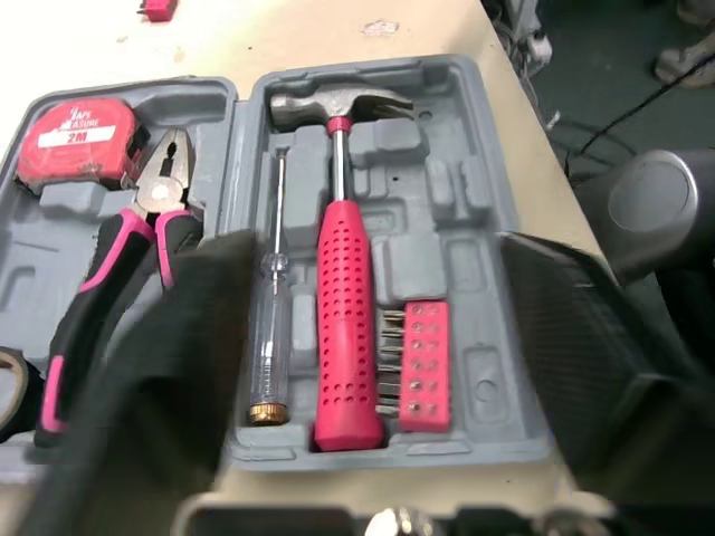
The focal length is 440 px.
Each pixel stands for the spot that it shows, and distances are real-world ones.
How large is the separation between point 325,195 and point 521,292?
119 millimetres

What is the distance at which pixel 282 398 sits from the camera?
15.5 centimetres

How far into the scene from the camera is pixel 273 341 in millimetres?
164

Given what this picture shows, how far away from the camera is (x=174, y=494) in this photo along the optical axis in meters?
0.075

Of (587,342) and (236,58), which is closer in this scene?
(587,342)

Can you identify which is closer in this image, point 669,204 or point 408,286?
point 408,286

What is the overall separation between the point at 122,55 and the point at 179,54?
0.042 meters

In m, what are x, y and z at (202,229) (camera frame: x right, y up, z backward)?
(-0.068, 0.017, -0.189)

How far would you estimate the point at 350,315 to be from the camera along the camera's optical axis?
0.162m

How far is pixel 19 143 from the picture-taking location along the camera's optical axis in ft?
0.722

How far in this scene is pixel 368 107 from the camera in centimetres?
21.7

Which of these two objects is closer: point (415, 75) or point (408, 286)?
point (408, 286)

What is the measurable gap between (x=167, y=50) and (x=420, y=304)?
0.816ft

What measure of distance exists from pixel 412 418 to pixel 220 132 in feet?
0.525

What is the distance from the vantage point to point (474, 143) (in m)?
0.199

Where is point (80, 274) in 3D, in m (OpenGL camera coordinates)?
(-0.126, -0.002, -0.195)

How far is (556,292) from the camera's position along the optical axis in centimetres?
7.5

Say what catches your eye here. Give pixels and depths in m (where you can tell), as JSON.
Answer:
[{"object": "pink-handled hammer", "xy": [341, 290], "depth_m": 0.166}, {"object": "clear screwdriver", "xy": [273, 325]}, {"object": "pink bit holder", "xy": [423, 363], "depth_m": 0.152}]
